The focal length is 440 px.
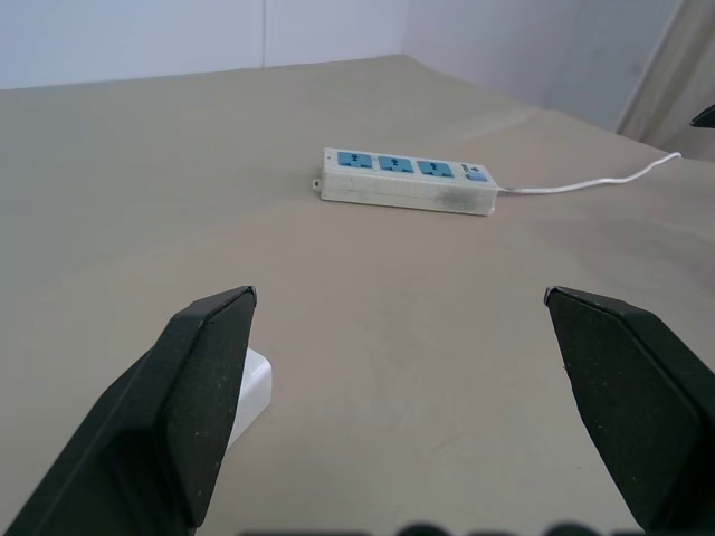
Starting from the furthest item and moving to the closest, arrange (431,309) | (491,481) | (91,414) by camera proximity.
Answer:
1. (431,309)
2. (491,481)
3. (91,414)

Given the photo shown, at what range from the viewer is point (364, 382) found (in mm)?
269

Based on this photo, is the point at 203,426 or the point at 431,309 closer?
the point at 203,426

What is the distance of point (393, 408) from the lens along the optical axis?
257 millimetres

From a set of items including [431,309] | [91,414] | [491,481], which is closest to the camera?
[91,414]

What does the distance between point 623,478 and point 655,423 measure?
1.5 centimetres

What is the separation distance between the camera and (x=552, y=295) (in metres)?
0.10

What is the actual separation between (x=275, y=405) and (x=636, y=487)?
0.20 meters

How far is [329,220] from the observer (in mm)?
412

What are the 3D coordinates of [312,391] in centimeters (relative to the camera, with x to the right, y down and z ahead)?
(-2.7, 7.2, 25.8)

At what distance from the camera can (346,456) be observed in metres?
0.23

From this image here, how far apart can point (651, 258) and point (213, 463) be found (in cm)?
48.4

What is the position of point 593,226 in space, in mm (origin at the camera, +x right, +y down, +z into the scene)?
(255, -47, 475)

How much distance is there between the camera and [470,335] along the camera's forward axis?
0.31m

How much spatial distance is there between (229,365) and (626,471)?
2.87 inches

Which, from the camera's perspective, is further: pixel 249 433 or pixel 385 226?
pixel 385 226

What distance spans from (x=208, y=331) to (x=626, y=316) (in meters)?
0.07

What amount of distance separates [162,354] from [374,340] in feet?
0.78

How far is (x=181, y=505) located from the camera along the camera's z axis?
0.213 ft

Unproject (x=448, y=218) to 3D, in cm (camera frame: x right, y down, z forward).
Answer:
(9.1, -5.2, 44.6)

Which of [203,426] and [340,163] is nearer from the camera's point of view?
[203,426]

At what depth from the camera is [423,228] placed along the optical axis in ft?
1.39

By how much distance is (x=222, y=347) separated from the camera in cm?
8.1
